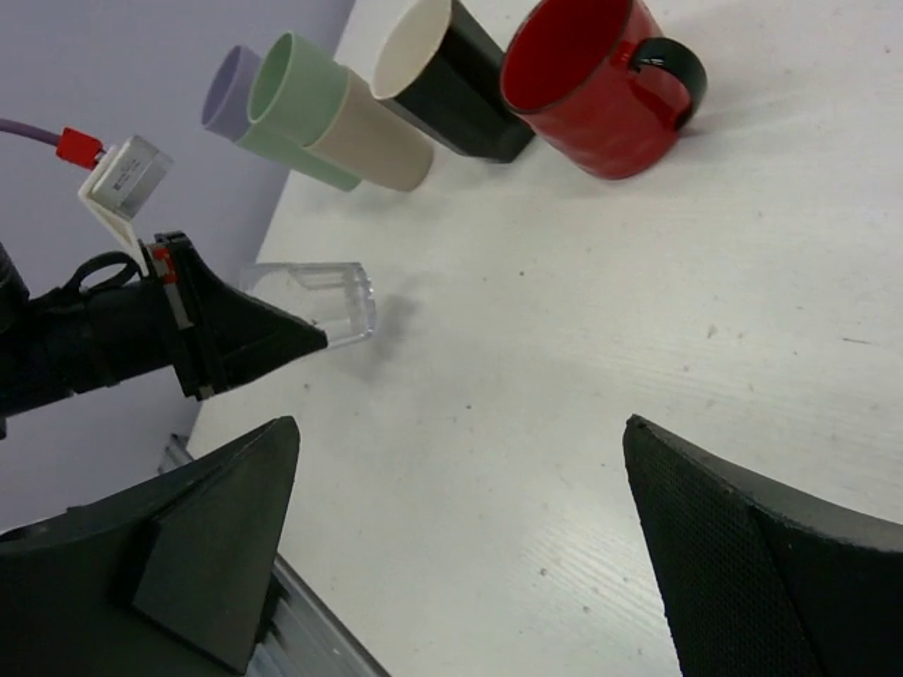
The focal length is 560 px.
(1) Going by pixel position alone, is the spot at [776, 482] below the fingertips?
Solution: Yes.
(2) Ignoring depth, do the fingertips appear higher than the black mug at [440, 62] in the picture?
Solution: No.
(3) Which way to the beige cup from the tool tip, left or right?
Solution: Should be left.
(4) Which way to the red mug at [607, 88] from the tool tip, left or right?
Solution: Should be right.
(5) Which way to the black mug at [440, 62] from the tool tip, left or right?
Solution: Should be left.
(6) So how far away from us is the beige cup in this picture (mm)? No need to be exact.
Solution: Somewhere near 466 millimeters.
